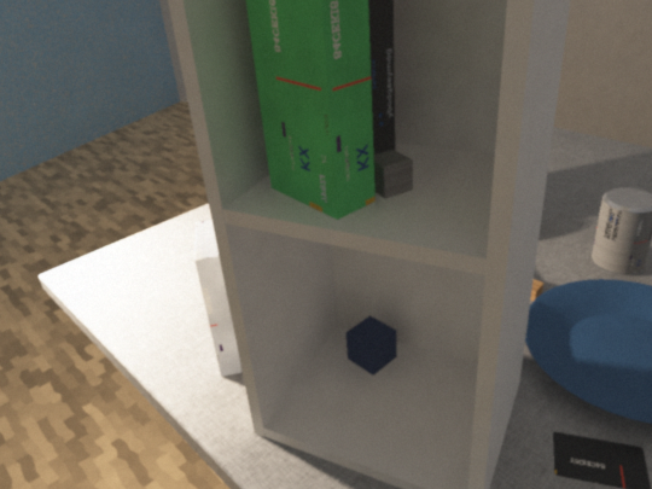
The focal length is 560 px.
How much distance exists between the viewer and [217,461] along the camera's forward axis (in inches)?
23.62

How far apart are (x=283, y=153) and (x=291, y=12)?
117 millimetres

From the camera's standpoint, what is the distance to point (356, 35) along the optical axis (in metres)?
0.39

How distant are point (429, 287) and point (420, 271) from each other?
24mm

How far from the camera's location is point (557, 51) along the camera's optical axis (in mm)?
422

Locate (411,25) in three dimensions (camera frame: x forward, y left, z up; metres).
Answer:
(0.511, -0.078, 0.201)

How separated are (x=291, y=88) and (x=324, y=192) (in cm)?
8.3

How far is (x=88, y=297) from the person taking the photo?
2.880 ft

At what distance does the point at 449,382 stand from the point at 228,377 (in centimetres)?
26.9

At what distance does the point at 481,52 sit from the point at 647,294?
0.46m

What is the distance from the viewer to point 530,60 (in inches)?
12.41

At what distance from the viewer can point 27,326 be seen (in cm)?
231.3

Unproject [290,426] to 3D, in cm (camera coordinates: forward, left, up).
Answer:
(61.4, 3.8, -19.7)

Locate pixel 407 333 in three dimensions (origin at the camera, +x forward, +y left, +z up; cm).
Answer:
(70.2, -10.2, -11.1)

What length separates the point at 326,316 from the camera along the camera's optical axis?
0.71 metres

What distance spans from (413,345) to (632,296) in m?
0.31

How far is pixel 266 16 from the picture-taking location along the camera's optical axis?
1.349ft

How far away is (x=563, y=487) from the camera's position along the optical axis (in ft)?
1.78
